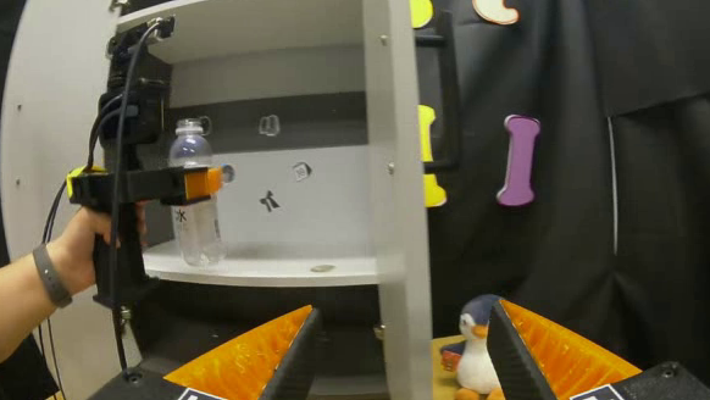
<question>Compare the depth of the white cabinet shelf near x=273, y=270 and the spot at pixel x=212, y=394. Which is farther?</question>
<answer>white cabinet shelf near x=273, y=270</answer>
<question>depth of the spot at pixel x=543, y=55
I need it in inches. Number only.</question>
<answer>36.6</answer>
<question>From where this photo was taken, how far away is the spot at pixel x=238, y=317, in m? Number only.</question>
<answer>0.707</answer>
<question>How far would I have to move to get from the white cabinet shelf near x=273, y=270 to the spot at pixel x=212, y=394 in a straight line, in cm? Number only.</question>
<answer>41.1</answer>
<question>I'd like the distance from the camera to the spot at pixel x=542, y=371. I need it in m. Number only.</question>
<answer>0.090</answer>
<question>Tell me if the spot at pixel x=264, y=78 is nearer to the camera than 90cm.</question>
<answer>yep</answer>
